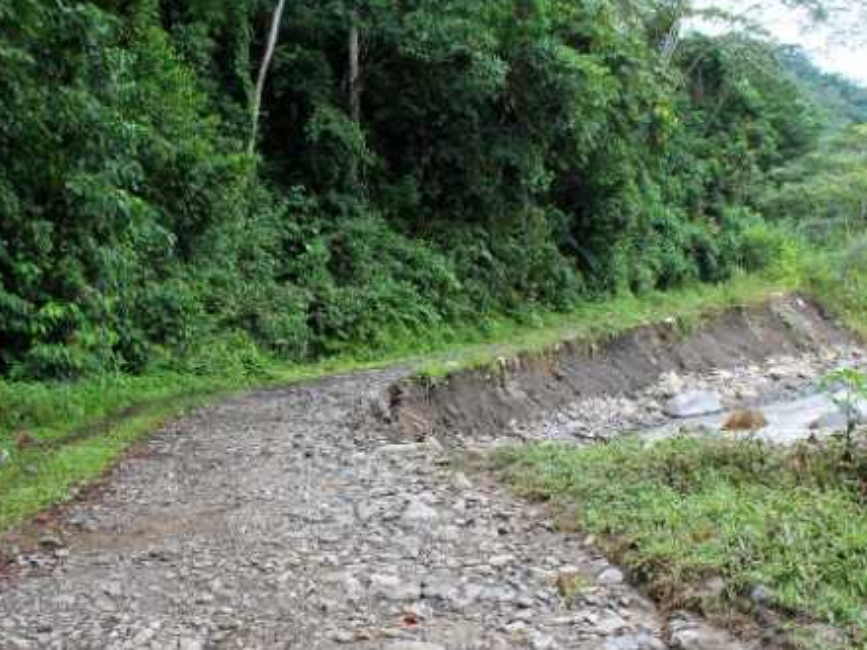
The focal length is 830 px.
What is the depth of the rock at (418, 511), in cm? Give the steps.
Edges: (399, 515), (437, 515)
Real size ≈ 27.2 cm
Size in pixels = 437 - 399 = 38 px
Distance = focal length × real size / size in pixels = 830 × 27.2 / 38 = 594.1 cm
